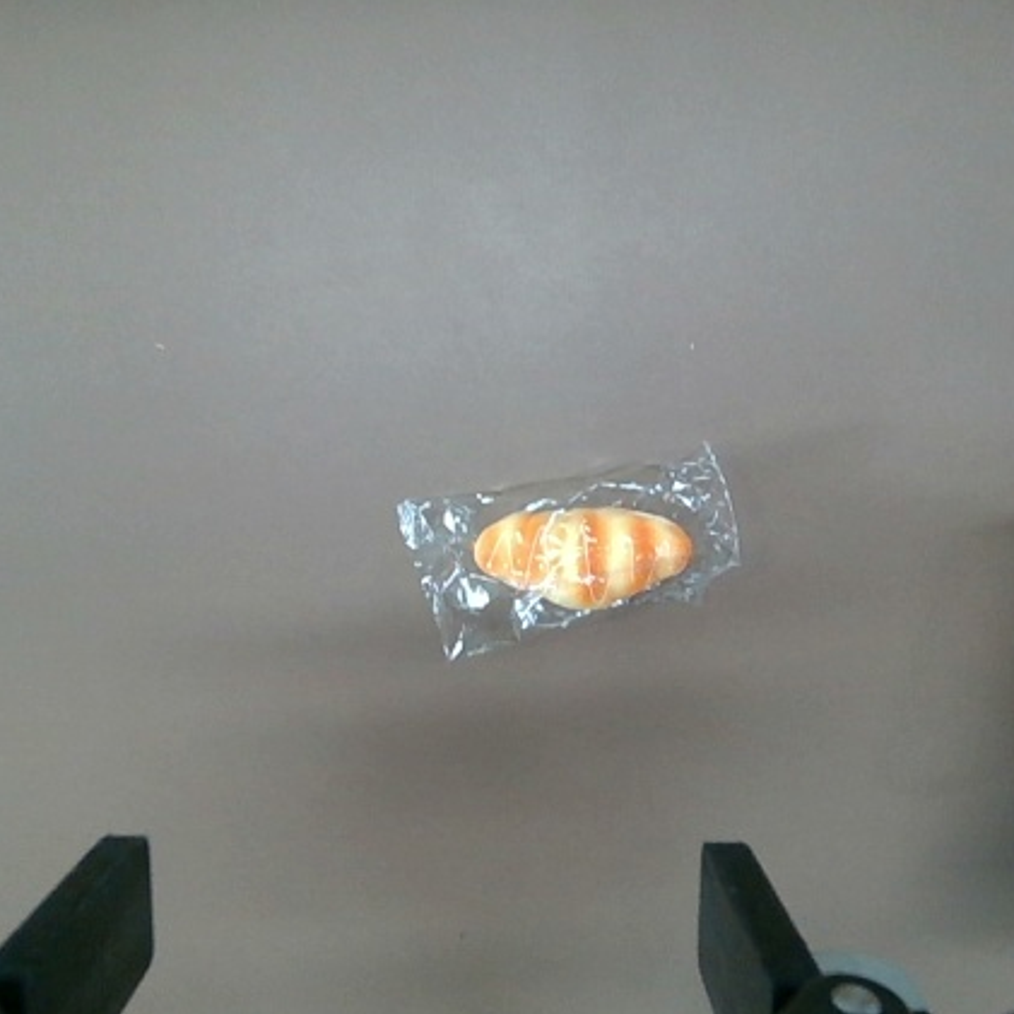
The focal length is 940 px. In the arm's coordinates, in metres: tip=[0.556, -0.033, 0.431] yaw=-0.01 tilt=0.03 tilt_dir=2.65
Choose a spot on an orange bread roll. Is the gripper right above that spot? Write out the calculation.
Orange bread roll: at (586, 557)
Spot straight below the gripper: (484, 494)
Offset right in the picture ≈ 0.060 m
Offset up in the picture ≈ -0.033 m
Picture right, in the arm's axes = (cos(yaw), sin(yaw)) = (cos(-0.01), sin(-0.01)) = (1.000, -0.010)
Picture up, in the arm's axes = (-sin(yaw), cos(yaw)) = (0.010, 1.000)
Move = offset right * picture right + offset up * picture up = 0.060 * (1.000, -0.010) + (-0.033) * (0.010, 1.000) = (0.060, -0.034) m
New position = tip + move = (0.556, -0.033) + (0.060, -0.034) = (0.616, -0.067) m
Distance to move = sqrt(0.060^2 + (-0.034)^2) = 0.069 m
Lined up (within 0.02 m)? 0.069 >= 0.02, so no
